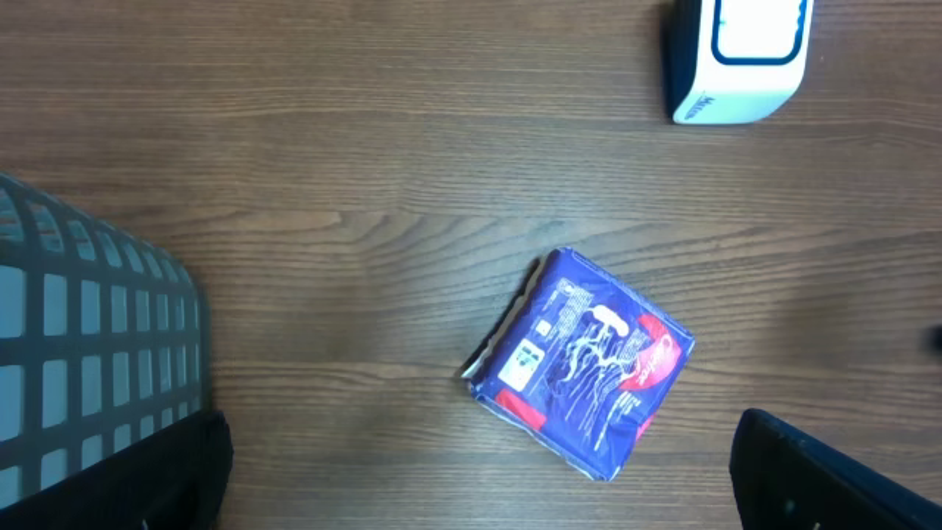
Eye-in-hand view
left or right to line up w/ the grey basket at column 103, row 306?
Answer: left
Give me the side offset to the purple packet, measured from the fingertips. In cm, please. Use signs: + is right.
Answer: 7.1
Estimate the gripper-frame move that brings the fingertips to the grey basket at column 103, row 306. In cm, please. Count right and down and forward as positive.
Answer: -18.0, 4.7, 12.7
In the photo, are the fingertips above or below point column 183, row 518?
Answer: above
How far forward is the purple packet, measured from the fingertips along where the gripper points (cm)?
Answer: 20.0
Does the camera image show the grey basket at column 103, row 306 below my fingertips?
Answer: no
